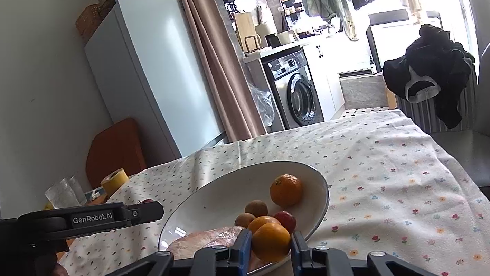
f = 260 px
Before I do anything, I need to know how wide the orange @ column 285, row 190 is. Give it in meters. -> The orange @ column 285, row 190: about 0.038 meters.
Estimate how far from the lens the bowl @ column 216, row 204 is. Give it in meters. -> Roughly 0.357 meters.
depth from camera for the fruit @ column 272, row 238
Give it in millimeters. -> Looks like 124 millimeters.
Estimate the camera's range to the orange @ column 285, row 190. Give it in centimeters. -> About 29.9 centimeters.
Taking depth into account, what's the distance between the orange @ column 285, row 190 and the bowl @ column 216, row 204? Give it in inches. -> roughly 4.5 inches
